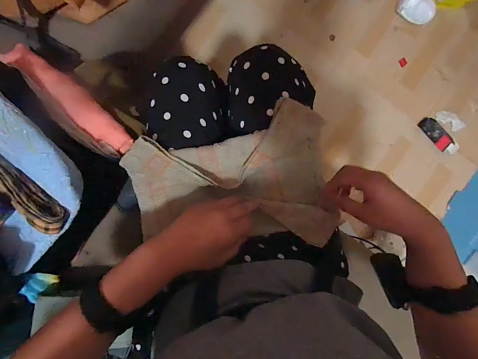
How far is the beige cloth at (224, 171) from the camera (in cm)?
35.6
